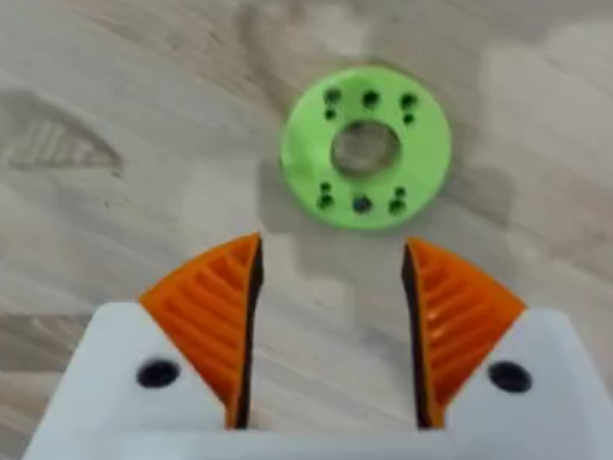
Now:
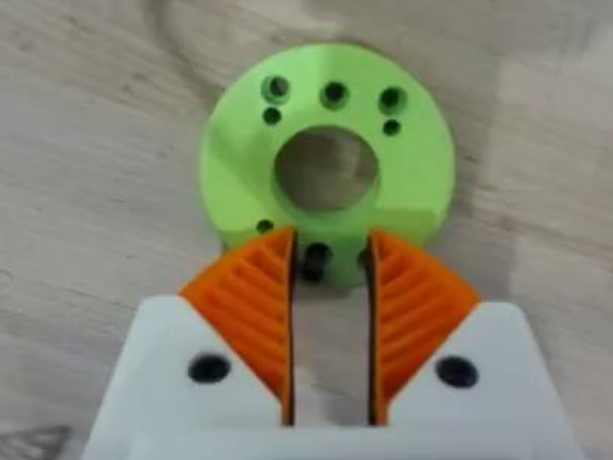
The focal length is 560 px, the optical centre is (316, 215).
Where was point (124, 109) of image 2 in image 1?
[233, 97]
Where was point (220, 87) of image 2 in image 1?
[300, 92]
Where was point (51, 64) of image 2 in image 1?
[190, 60]
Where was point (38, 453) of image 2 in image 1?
hidden
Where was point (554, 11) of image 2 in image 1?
[524, 76]
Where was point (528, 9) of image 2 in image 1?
[508, 73]
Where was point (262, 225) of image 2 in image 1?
[323, 185]
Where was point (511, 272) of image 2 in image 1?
[474, 245]
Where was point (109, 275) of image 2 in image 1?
[198, 209]
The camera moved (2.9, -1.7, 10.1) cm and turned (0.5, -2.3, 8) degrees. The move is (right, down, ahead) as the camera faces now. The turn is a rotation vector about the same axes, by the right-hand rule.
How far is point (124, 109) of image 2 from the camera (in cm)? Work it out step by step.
Same point in image 1: (233, 97)
Lens distortion: small
Without the rotation = (233, 97) rotated by (-0.5, 2.3, -8) degrees = (241, 114)
Shift in x = 241 - 124 = 117 px
Pixels from centre = 241 - 316 = -75 px
Depth = (focal length * move right - pixels from centre * move ahead) / shift = (560 * 2.9 - (-75) * 10.1) / 117 = (1624 - (-757.5)) / 117 = 2381.5 / 117 = 20.4 cm
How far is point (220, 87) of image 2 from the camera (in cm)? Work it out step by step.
Same point in image 1: (300, 92)
Lens distortion: small
Without the rotation = (300, 92) rotated by (-0.5, 2.3, -8) degrees = (306, 99)
Shift in x = 306 - 220 = 86 px
Pixels from centre = 306 - 316 = -10 px
Depth = (focal length * move right - pixels from centre * move ahead) / shift = (560 * 2.9 - (-10) * 10.1) / 86 = (1624 - (-101)) / 86 = 1725 / 86 = 20.1 cm
